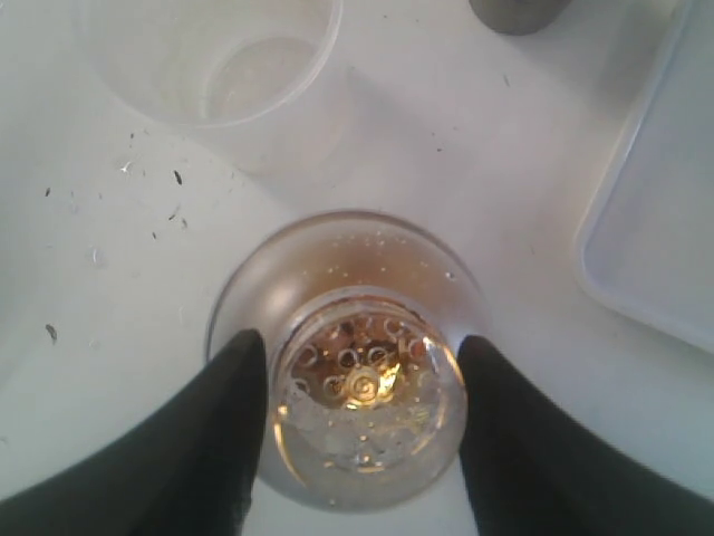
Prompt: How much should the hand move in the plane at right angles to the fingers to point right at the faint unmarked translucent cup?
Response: 8 cm left and 6 cm up, then it's aligned.

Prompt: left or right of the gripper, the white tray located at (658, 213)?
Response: Right, that's it.

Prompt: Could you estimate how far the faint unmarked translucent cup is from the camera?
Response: Roughly 33 cm from the viewpoint.

